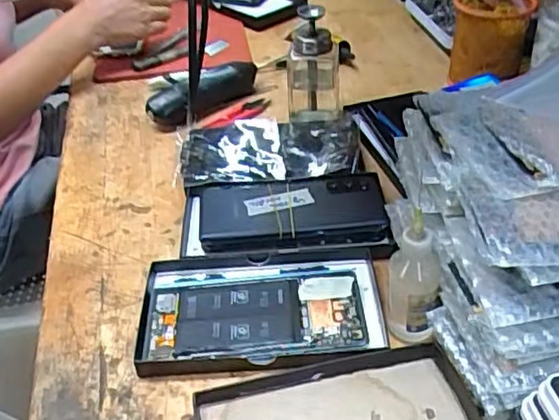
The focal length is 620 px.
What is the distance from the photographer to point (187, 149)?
62.1 centimetres

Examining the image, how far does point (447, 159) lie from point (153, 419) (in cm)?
25.7

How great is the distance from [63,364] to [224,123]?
309mm

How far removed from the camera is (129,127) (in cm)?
68.1

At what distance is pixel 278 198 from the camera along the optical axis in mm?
537

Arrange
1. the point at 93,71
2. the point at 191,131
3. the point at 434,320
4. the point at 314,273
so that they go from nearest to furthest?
the point at 434,320, the point at 314,273, the point at 191,131, the point at 93,71

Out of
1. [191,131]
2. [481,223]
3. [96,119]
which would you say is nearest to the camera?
[481,223]

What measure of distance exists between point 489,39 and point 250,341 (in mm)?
420

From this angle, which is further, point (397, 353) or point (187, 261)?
point (187, 261)

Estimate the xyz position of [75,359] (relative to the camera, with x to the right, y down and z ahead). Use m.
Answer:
(-0.146, 0.107, 0.446)

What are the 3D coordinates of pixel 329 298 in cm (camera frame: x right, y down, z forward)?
(3.7, 6.6, 46.2)

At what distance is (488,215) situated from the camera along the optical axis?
1.142 ft

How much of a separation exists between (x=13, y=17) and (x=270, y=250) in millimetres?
553

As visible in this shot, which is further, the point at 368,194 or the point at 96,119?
the point at 96,119

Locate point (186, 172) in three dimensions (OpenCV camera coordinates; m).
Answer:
(-0.088, -0.035, 0.589)

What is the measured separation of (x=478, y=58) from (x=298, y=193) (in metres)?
0.278

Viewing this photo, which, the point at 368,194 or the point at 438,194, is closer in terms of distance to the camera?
the point at 438,194

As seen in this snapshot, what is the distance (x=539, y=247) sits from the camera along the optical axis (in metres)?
0.330

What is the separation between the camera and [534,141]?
373 mm

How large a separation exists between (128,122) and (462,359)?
1.515ft

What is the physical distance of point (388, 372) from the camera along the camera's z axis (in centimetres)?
42.2

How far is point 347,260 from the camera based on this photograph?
19.79 inches

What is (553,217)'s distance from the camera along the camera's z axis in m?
0.342
